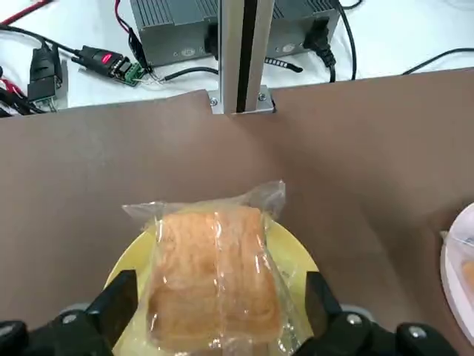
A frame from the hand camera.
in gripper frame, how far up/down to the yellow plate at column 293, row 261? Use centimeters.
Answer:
3.2 centimeters down.
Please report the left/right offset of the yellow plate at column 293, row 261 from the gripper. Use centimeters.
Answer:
5.6 centimeters right.
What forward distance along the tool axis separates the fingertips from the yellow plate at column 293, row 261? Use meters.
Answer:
0.096 meters.
